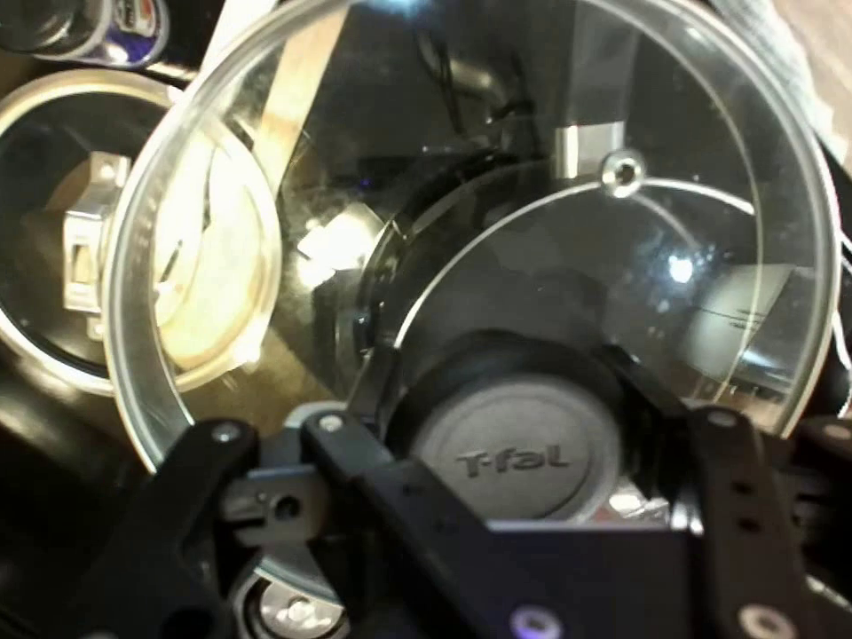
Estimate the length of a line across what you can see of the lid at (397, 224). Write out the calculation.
Physical size ≈ 19.9 cm
Endpoints: (115, 240), (833, 200)
Apparent size = √((833 - 115)² + (240 - 200)²) = 719 px
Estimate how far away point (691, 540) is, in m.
0.094
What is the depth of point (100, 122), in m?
0.332
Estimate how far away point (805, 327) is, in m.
0.197
